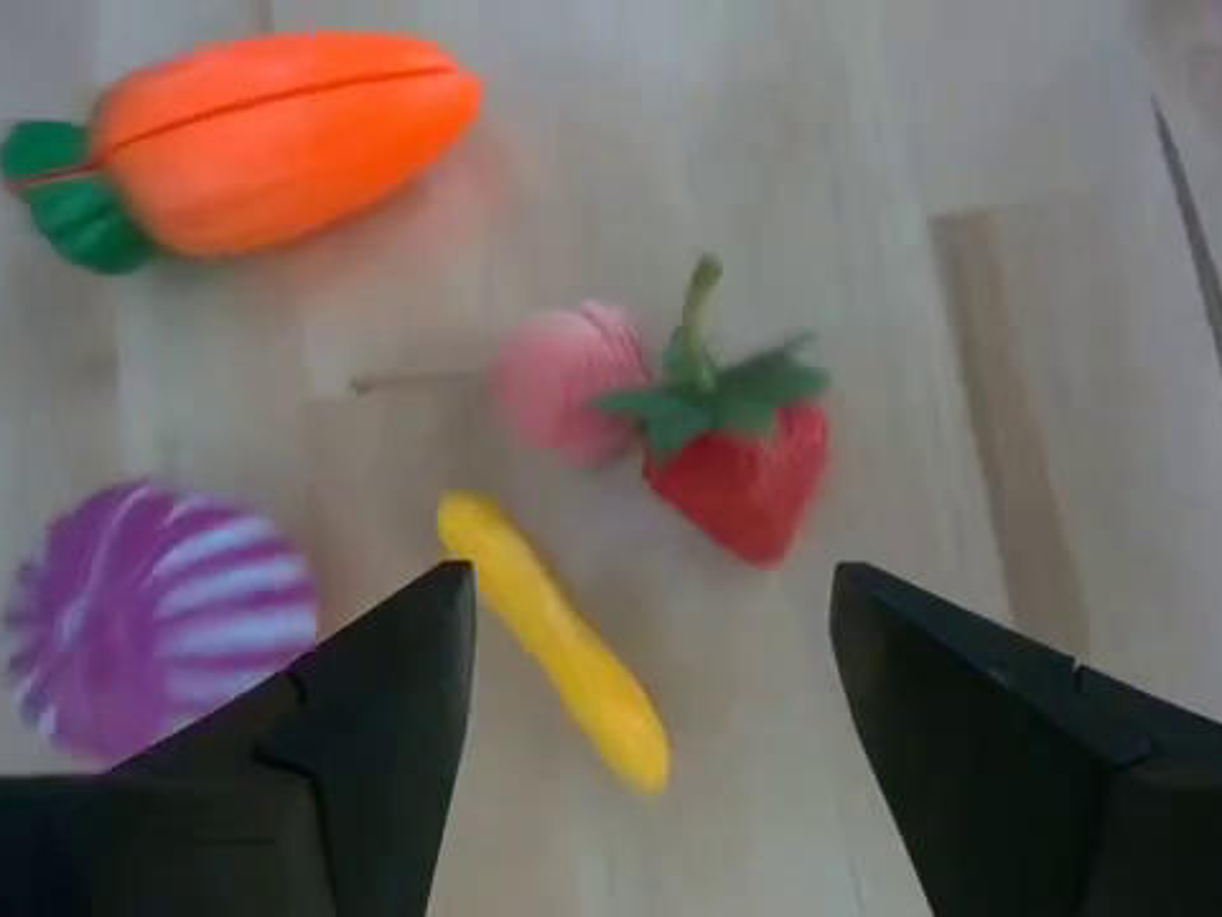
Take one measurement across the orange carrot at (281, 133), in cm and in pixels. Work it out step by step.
Physical size ≈ 9.3 cm
Opposite edges: (29, 203), (478, 80)
Size in the image = √((478 - 29)² + (203 - 80)²) = 466 px
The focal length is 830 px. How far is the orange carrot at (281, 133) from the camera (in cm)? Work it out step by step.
Depth = focal length × physical size / size in the image = 830 × 9.3 / 466 = 16.6 cm
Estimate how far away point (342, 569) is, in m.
0.177
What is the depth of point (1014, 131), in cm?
16.2
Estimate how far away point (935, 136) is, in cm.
16.4
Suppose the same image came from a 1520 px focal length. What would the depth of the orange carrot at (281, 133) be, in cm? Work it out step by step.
Depth = focal length × physical size / size in the image = 1520 × 9.3 / 466 = 30.3 cm
